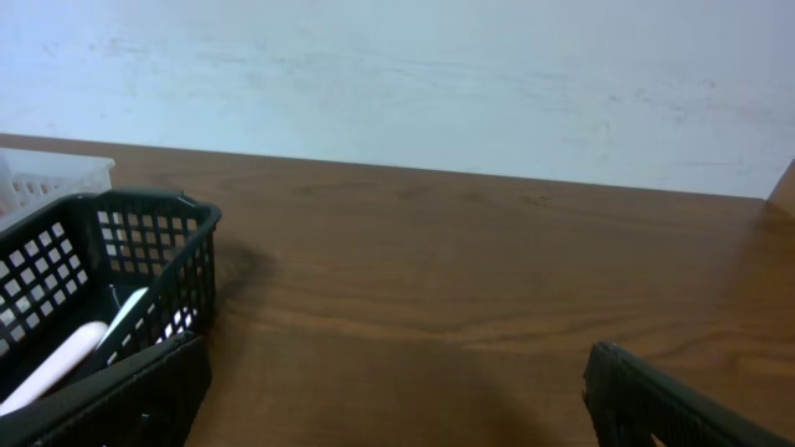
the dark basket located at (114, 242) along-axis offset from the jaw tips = 21.7 centimeters
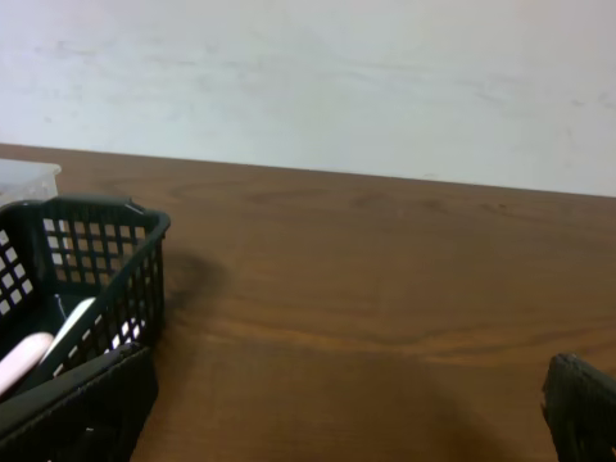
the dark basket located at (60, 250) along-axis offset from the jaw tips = 21.7 centimeters
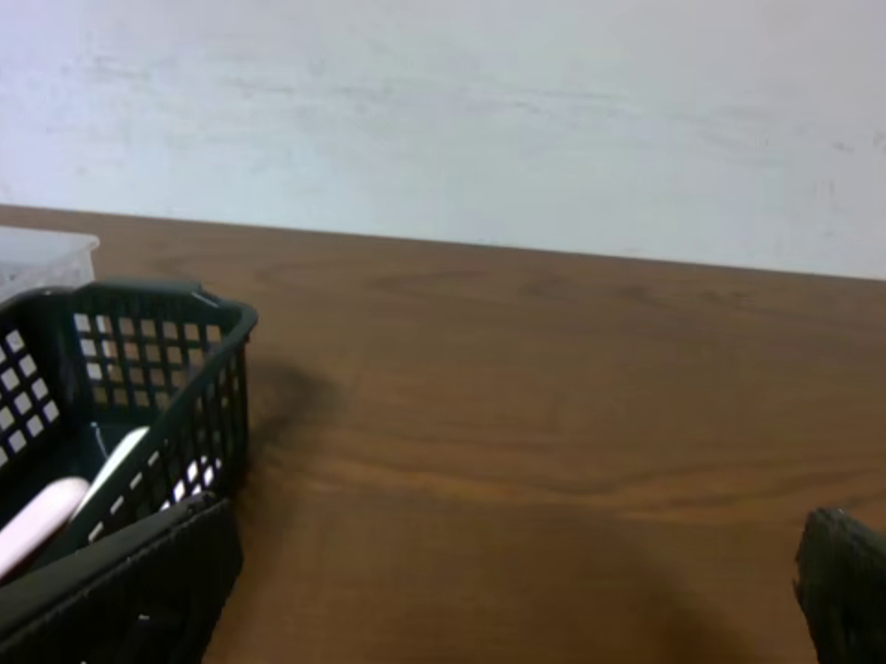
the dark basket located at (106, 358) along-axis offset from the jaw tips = 21.8 centimeters
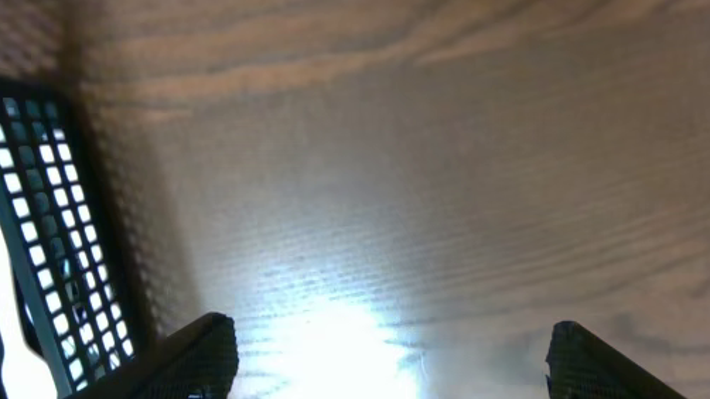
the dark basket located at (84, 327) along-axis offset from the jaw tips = 11.6 centimeters
